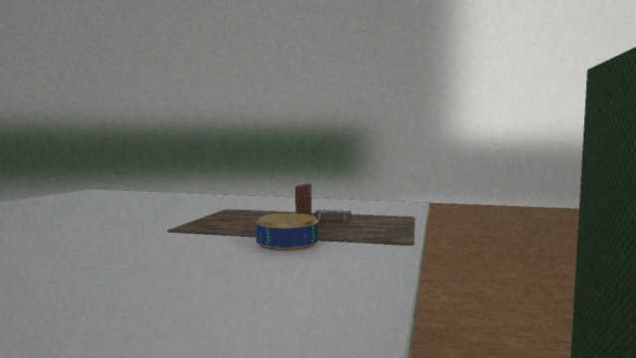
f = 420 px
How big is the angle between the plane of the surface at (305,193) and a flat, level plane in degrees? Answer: ~90°
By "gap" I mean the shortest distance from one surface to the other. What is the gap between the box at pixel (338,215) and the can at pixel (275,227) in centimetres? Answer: ~13 centimetres
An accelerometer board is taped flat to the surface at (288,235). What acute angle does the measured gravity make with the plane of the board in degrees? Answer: ~0°
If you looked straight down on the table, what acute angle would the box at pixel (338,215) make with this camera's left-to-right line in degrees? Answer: ~10°
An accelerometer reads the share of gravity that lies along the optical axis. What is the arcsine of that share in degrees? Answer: ~5°
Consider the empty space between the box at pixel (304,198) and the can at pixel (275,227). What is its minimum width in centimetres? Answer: ~8 centimetres
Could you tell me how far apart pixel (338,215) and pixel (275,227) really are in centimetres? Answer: ~22 centimetres
